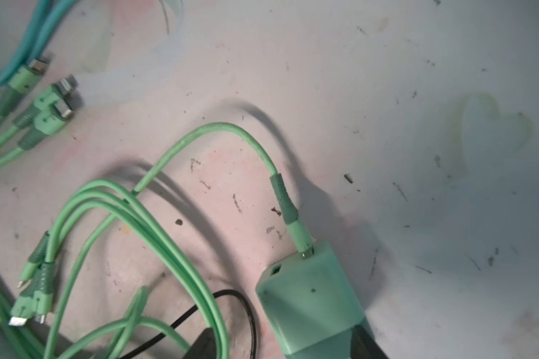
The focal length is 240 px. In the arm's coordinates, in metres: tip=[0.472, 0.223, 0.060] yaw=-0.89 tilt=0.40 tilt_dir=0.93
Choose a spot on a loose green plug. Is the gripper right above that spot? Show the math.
Loose green plug: at (310, 303)
Where the gripper would land: (279, 321)
Offset right in the image ≈ 0.013 m
Offset up in the image ≈ 0.009 m
Image right, in the arm's axes = (cos(yaw), sin(yaw)) = (cos(-0.89), sin(-0.89)) = (0.629, -0.777)
Image up, in the arm's axes = (-sin(yaw), cos(yaw)) = (0.777, 0.629)
Move = offset right × image right + offset up × image up = 0.013 × (0.629, -0.777) + 0.009 × (0.777, 0.629) = (0.015, -0.004) m
New position = tip + move = (0.472, 0.223) + (0.015, -0.004) = (0.487, 0.219) m
Distance to move = √(0.015² + (-0.004)²) = 0.016 m
Lined up (within 0.02 m)? 0.016 < 0.02, so yes
